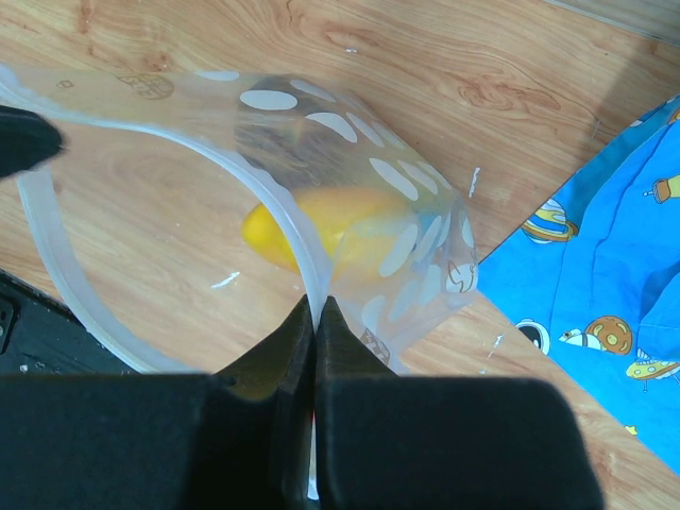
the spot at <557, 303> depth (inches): 14
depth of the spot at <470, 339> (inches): 15
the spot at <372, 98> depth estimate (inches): 14
